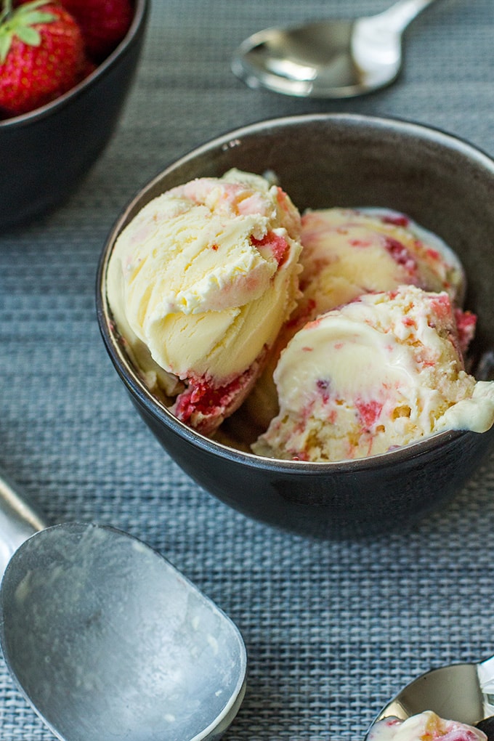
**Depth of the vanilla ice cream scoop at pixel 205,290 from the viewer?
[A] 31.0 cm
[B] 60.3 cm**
A

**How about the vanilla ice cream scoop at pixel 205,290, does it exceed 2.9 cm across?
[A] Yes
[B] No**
A

